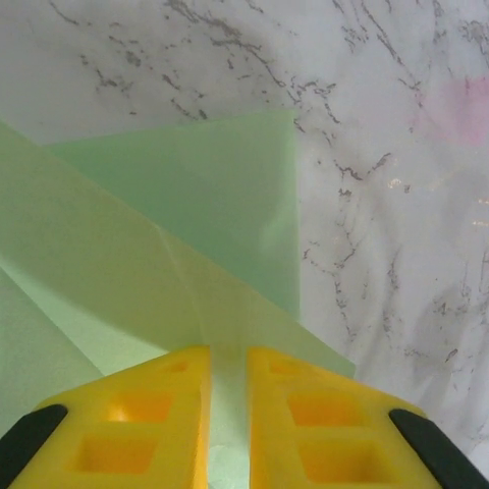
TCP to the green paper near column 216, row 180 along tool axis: 1 in
